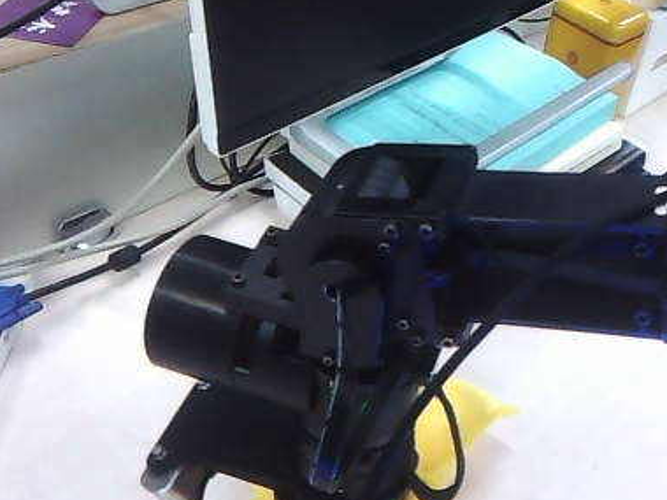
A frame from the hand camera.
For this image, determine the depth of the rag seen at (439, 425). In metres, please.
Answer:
I'd say 0.516 m.
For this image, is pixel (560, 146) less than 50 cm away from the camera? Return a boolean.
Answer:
false
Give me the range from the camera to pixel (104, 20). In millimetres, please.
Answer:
The depth is 637 mm.
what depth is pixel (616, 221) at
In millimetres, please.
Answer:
Its depth is about 246 mm.
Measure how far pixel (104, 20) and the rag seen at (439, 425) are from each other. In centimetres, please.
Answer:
Looks like 39.9 cm.
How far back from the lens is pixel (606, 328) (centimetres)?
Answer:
25.1 cm from the camera.
